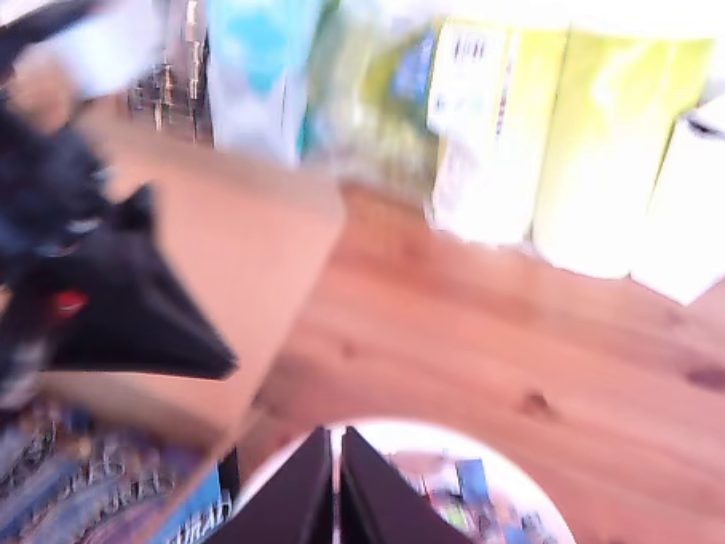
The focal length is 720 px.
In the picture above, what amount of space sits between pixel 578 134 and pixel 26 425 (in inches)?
19.02

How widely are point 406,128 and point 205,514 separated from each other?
0.47 meters

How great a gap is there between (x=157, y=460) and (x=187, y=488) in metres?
0.06

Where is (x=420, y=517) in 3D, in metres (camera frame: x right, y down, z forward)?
(0.008, 0.032, 0.095)

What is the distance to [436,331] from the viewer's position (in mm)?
602

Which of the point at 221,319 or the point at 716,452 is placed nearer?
the point at 221,319

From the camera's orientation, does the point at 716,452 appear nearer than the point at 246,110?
Yes

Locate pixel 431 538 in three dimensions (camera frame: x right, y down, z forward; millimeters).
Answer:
(9, 33, 89)

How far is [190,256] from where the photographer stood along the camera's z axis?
1.470 feet

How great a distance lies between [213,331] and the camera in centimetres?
29.0

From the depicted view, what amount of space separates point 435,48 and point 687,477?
39.4cm

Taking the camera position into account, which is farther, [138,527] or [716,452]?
[716,452]

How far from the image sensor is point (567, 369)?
56.9 centimetres

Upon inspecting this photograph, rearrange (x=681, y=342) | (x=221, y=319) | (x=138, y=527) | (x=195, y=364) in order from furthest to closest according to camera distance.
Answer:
1. (x=681, y=342)
2. (x=221, y=319)
3. (x=138, y=527)
4. (x=195, y=364)

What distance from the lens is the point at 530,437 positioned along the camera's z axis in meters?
0.51

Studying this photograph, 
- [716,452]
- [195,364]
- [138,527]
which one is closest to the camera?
[195,364]

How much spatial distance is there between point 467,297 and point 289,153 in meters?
0.27

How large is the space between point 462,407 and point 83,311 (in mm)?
342

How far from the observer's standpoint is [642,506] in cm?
46.1

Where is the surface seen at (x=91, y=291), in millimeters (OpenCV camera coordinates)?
(-92, 7, 242)

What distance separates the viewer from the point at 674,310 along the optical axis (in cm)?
63.8

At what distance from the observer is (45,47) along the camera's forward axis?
21.0cm

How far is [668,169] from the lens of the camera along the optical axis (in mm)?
615
